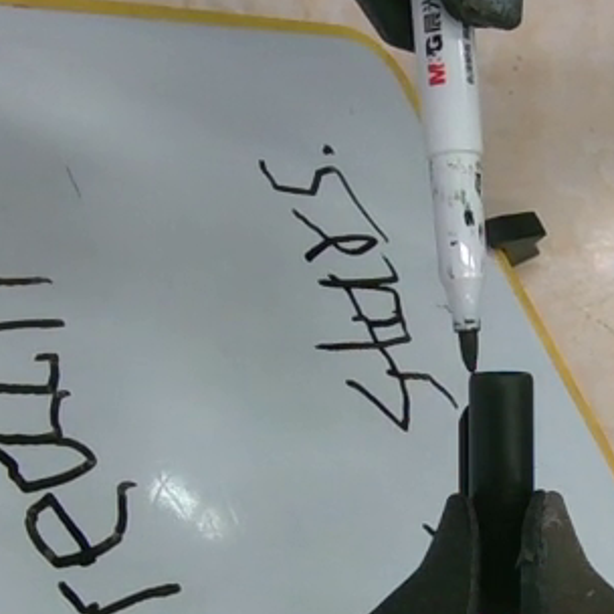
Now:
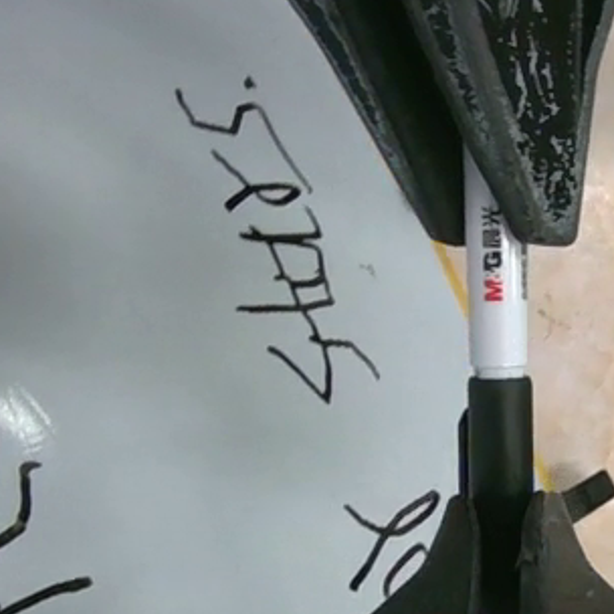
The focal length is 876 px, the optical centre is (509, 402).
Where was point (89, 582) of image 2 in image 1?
[178, 588]
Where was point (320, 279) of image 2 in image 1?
[396, 319]
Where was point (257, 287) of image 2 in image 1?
[335, 327]
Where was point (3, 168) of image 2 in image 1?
[106, 235]
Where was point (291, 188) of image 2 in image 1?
[368, 239]
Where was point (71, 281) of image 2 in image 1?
[165, 327]
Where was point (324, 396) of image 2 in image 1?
[402, 424]
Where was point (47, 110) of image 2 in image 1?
[145, 184]
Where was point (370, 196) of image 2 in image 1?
[446, 242]
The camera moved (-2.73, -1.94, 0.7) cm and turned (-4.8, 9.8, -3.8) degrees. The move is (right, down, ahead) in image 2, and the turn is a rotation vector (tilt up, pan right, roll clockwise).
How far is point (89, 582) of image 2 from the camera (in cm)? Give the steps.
Match in image 1: (178, 588)
Lens distortion: small
Without the rotation = (178, 588) rotated by (4.8, -9.8, 3.8) degrees = (-11, 496)
Disparity in x = -11 − 89 = -100 px
Pixels from centre = -11 − 509 = -520 px
Depth = (focal length × move right − pixels from centre × move ahead) / disparity = (876 × (-2.73) − (-520) × 0.7) / (-100) = (-2391.48 − (-364)) / (-100) = -2027.48 / (-100) = 20.3 cm
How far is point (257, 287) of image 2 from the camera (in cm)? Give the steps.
Match in image 1: (335, 327)
Lens distortion: small
Without the rotation = (335, 327) rotated by (4.8, -9.8, 3.8) degrees = (177, 229)
Disparity in x = 177 − 257 = -80 px
Pixels from centre = 177 − 509 = -332 px
Depth = (focal length × move right − pixels from centre × move ahead) / disparity = (876 × (-2.73) − (-332) × 0.7) / (-80) = (-2391.48 − (-232.4)) / (-80) = -2159.08 / (-80) = 27.0 cm
